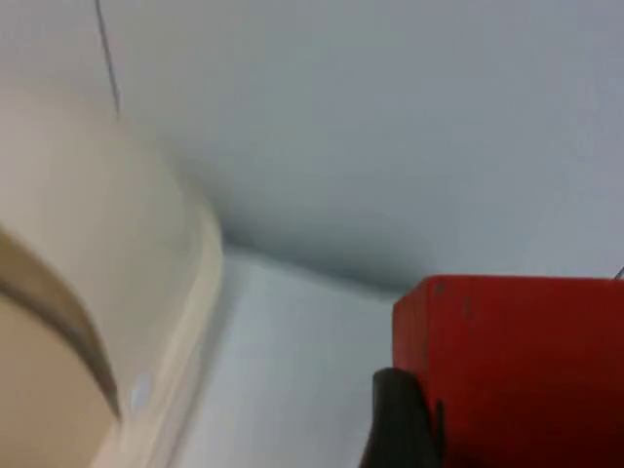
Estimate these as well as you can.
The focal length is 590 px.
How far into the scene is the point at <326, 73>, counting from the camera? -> About 36.5 cm.
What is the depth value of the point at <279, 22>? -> About 34.7 cm.
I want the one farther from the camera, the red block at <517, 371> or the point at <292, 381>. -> The point at <292, 381>.
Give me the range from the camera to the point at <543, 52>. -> About 31.6 cm.
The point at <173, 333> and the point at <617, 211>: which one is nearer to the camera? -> The point at <173, 333>.
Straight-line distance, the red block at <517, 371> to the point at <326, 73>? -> About 29.7 cm.
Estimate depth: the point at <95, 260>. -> About 24.8 cm.
